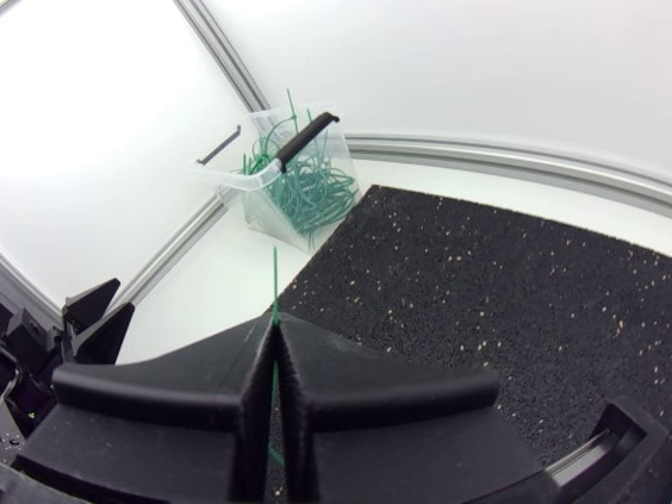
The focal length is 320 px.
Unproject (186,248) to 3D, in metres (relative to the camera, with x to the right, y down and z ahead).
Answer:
(-0.345, -0.006, 0.684)

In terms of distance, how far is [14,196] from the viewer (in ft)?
1.270

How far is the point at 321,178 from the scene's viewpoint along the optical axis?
1.518 feet

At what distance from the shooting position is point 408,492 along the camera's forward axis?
28 mm

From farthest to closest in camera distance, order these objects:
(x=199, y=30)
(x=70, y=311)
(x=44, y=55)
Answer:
(x=199, y=30), (x=44, y=55), (x=70, y=311)

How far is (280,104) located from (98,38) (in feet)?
1.552

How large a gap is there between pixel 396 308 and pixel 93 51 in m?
0.753

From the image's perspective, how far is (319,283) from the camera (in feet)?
1.445

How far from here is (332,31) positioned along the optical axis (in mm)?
457

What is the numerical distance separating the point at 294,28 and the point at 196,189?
1.437ft

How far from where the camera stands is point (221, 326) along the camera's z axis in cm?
47.5

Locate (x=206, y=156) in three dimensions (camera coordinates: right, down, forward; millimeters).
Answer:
(-251, -190, 568)

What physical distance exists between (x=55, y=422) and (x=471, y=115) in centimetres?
54.8

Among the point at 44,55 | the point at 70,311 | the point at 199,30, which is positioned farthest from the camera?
the point at 199,30

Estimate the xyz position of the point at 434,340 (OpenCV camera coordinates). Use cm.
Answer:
(10.7, 9.4, 32.0)

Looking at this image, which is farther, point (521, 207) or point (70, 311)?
point (521, 207)

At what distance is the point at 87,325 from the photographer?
29.4 centimetres

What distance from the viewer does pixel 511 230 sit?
0.364 metres

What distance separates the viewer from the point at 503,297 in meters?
0.315

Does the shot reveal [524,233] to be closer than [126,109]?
Yes

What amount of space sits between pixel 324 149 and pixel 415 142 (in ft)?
0.616

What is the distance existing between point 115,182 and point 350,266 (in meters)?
0.532
